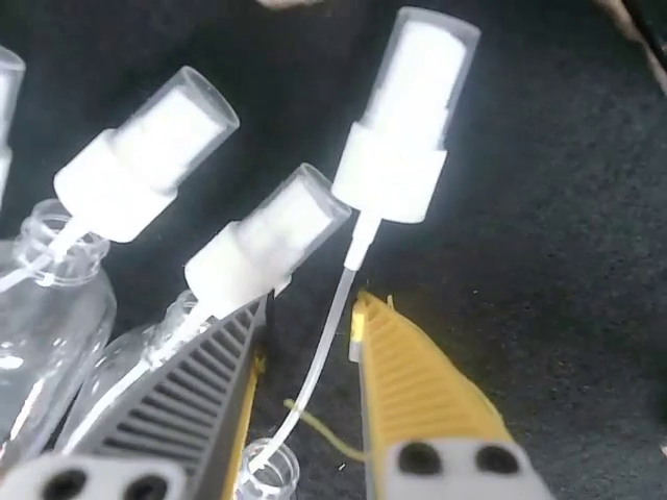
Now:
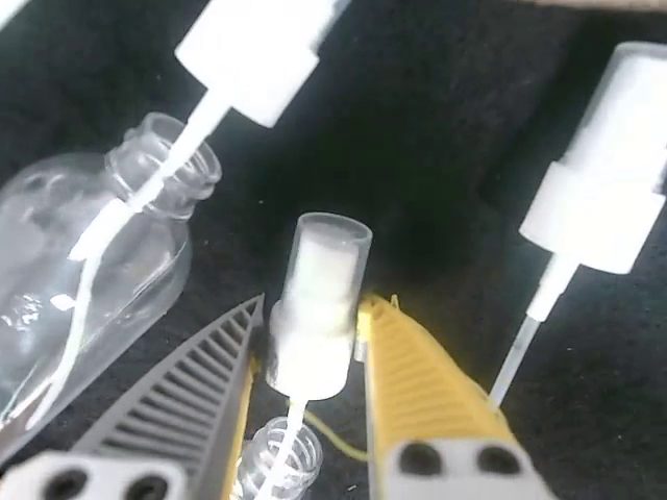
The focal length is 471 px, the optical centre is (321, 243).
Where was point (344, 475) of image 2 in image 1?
[339, 460]
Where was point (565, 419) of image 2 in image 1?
[505, 361]
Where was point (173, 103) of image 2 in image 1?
hidden
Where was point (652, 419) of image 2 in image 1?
[587, 341]
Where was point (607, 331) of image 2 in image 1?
[504, 271]
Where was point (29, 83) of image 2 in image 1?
out of view
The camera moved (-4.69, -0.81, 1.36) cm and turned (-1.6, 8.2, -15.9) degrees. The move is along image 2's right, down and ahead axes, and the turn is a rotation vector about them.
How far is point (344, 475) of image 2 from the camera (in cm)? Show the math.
Match in image 1: (339, 460)
Lens distortion: small
With the camera's turn undone = (339, 460) rotated by (1.6, -8.2, 15.9) degrees = (214, 435)
Shift in x = 214 − 344 = -130 px
Pixels from centre = 214 − 321 = -107 px
Depth = (focal length × move right − pixels from centre × move ahead) ÷ shift = (471 × (-4.69) − (-107) × 1.36) ÷ (-130) = (-2208.99 − (-145.52)) ÷ (-130) = -2063.47 ÷ (-130) = 15.9 cm
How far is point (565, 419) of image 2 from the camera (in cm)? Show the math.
Match in image 1: (505, 361)
Lens distortion: small
With the camera's turn undone = (505, 361) rotated by (1.6, -8.2, 15.9) degrees = (396, 378)
Shift in x = 396 − 565 = -169 px
Pixels from centre = 396 − 321 = 75 px
Depth = (focal length × move right − pixels from centre × move ahead) ÷ shift = (471 × (-4.69) − 75 × 1.36) ÷ (-169) = (-2208.99 − 102) ÷ (-169) = -2310.99 ÷ (-169) = 13.7 cm
